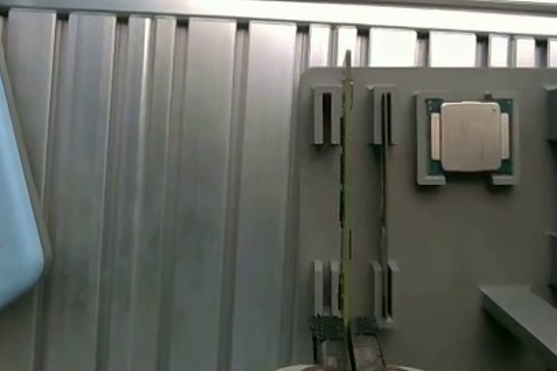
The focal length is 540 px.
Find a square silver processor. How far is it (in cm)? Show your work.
Location: (471, 126)
Edges: (468, 101), (472, 171)
Span in the image = √((472 − 468)² + (171 − 101)²) = 70 px
Actual span ≈ 4.3 cm
Distance from the camera = focal length × actual span / span in the image = 540 × 4.3 / 70 = 33.2 cm
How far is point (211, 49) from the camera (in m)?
0.355
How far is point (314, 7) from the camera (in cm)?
35.7
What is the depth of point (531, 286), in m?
0.346
